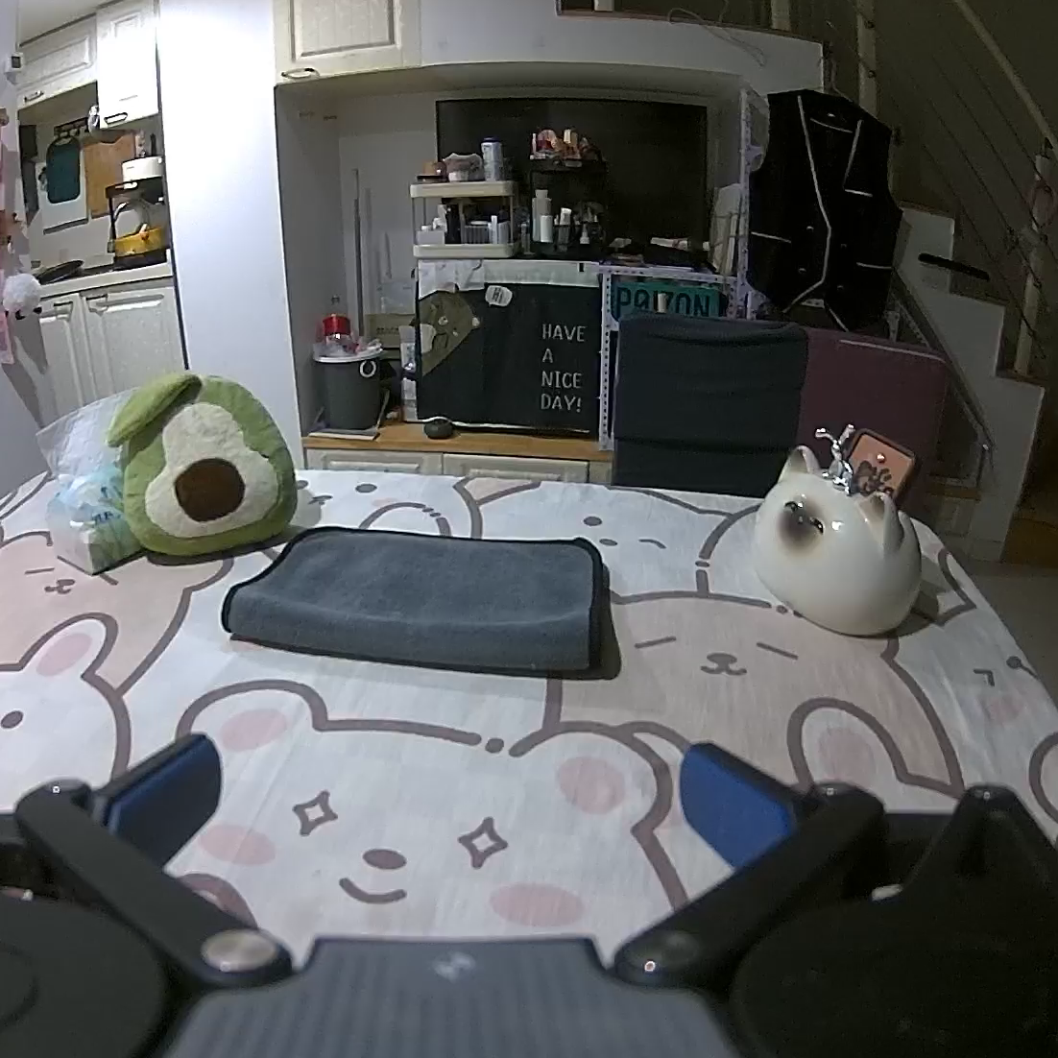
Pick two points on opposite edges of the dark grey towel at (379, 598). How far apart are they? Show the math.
Real size ≈ 30.0 cm
Endpoints: (229, 591), (605, 609)
Size in pixels = sqrt((605 - 229)^2 + (609 - 591)^2) = 376 px
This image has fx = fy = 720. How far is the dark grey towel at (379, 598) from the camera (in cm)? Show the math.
Depth = focal length * real size / size in pixels = 720 * 30.0 / 376 = 57.4 cm
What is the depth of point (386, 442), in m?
2.436
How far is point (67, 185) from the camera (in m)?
2.557
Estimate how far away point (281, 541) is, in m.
0.716
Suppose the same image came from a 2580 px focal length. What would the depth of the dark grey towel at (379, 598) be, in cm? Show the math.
Depth = focal length * real size / size in pixels = 2580 * 30.0 / 376 = 205.9 cm
